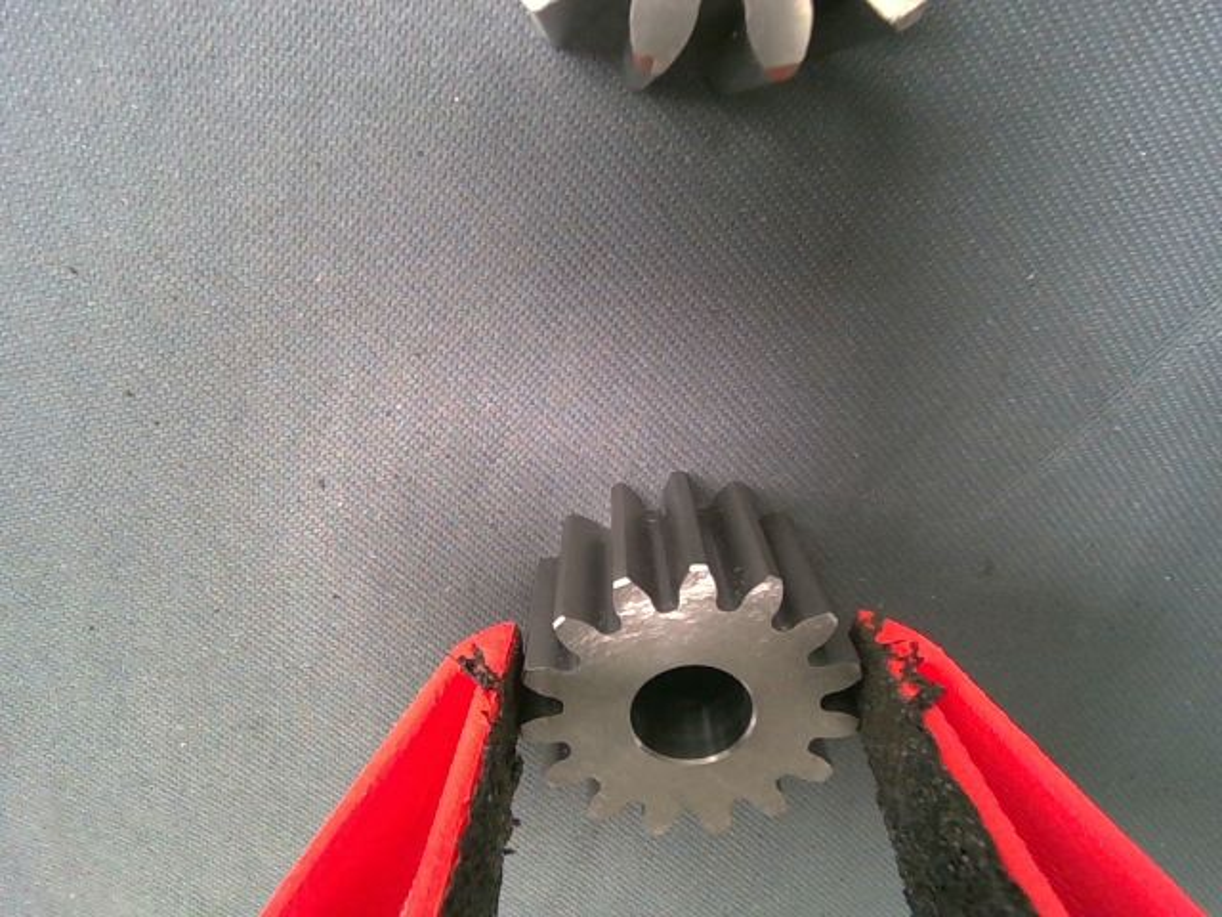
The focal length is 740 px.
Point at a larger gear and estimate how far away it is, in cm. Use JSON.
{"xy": [680, 621], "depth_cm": 8.0}
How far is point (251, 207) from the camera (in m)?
0.091
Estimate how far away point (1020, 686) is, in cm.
12.2
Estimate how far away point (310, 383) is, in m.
0.100
